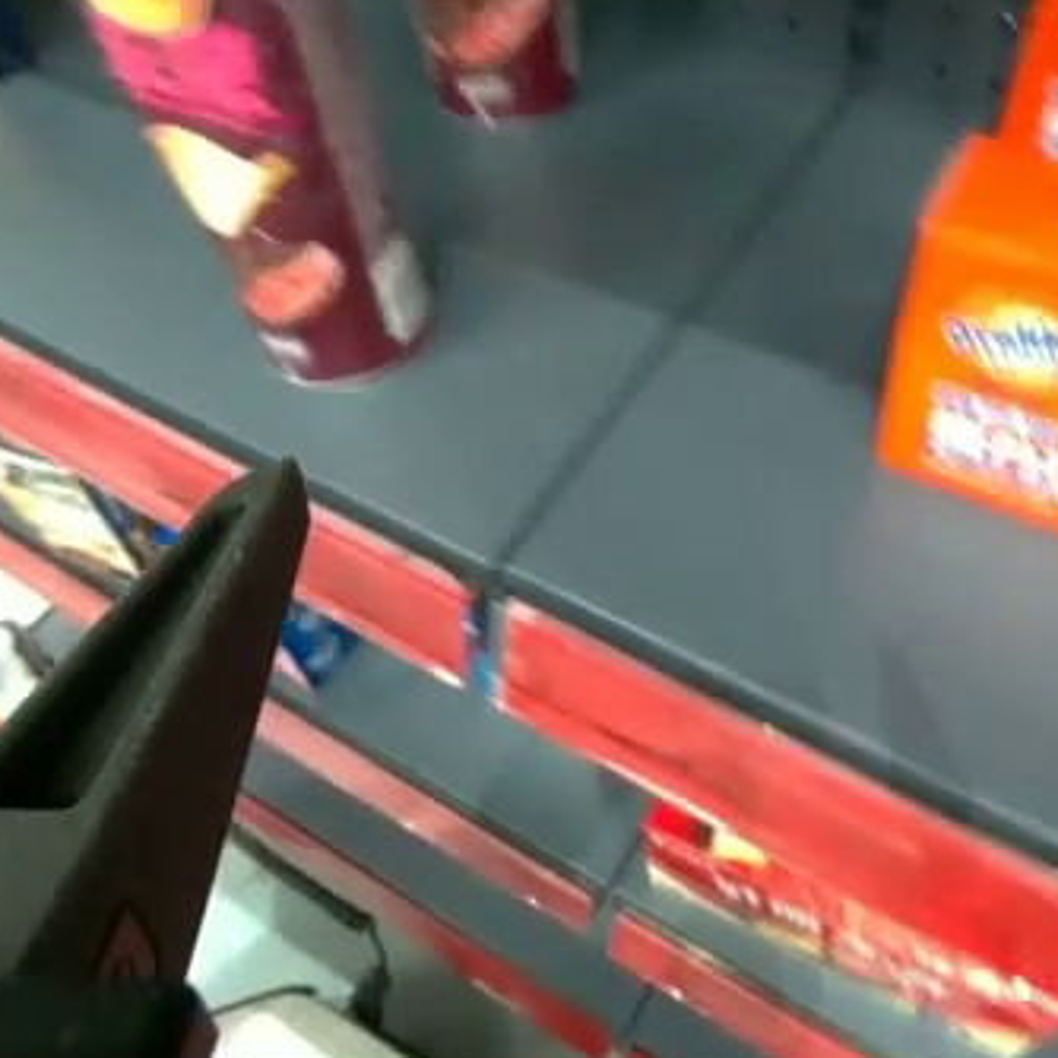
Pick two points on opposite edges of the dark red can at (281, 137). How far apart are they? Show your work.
True span ≈ 6.2 cm
Opposite edges: (181, 185), (367, 96)
Span in pixels = √((367 − 181)² + (185 − 96)²) = 206 px
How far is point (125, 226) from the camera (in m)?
0.439
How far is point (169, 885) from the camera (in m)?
0.086
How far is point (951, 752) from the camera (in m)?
0.293
